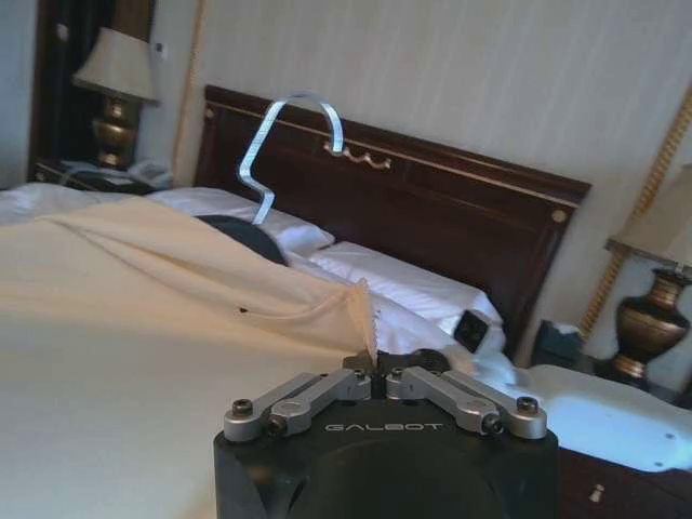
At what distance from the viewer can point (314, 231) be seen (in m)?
2.031

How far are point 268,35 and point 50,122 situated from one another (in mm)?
2103

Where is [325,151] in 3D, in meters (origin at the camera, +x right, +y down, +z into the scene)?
(-0.108, -0.552, 2.077)

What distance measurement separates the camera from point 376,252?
1912 mm

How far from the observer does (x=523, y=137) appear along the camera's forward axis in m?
1.725

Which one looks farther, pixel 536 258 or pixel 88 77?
pixel 88 77

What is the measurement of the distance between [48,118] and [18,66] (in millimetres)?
363

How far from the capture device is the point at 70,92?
3.203 meters

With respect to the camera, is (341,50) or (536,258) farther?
(341,50)

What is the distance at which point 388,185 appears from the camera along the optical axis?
1957mm

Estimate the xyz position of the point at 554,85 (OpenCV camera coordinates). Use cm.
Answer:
(80.4, -70.0, 165.3)

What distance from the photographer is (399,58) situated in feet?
6.232

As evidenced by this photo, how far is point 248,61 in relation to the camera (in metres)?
2.252

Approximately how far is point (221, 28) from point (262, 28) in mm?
280

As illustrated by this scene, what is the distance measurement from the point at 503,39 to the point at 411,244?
0.919 meters

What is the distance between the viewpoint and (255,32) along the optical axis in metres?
2.210

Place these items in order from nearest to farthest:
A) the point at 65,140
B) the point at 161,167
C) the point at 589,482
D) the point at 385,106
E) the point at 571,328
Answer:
the point at 589,482 < the point at 571,328 < the point at 385,106 < the point at 161,167 < the point at 65,140

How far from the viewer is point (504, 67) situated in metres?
1.720

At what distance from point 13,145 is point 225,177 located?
201.3 cm

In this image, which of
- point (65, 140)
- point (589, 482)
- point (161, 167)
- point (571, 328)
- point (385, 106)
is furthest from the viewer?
point (65, 140)

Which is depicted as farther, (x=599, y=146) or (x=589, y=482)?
(x=599, y=146)

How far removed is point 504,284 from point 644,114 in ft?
2.638

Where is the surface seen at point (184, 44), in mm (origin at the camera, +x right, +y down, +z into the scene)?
(-941, -1265, 2427)
